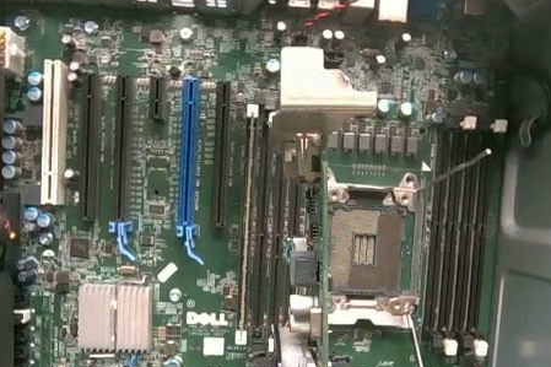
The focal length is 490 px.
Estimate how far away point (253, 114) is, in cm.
28.5
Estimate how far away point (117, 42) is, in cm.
29.8
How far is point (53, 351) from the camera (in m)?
0.308
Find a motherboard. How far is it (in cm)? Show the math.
Pixel: (166, 226)
Edges: (21, 228), (490, 226)
Size in the image = √((490 − 21)² + (228 − 226)²) = 469 px
Actual size ≈ 29.8 cm
Distance from the camera = focal length × actual size / size in the image = 490 × 29.8 / 469 = 31.1 cm
